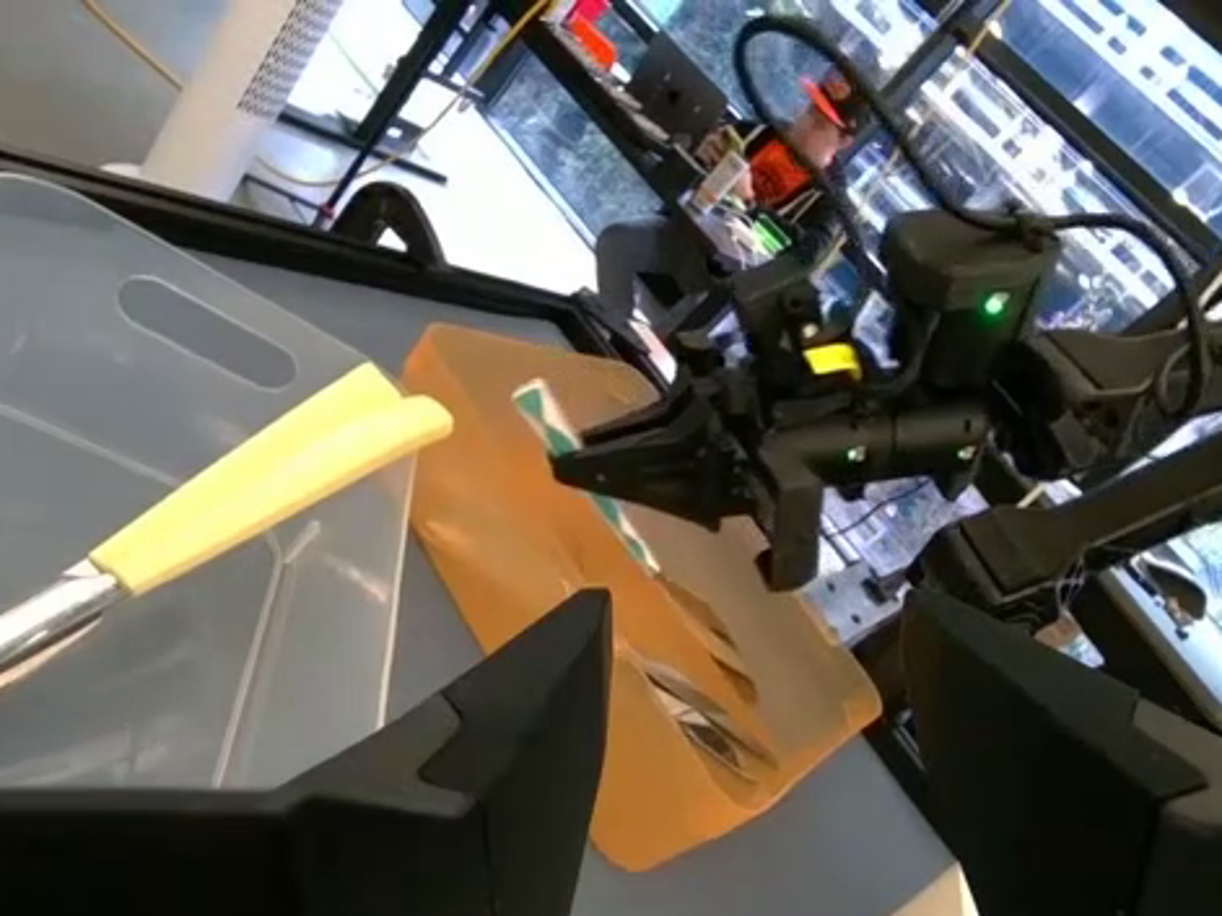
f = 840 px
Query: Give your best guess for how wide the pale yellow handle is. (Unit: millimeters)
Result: Just about 26mm.
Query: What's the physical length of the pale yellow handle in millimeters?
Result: About 101mm.
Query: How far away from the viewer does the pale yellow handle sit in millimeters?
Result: Close to 253mm.
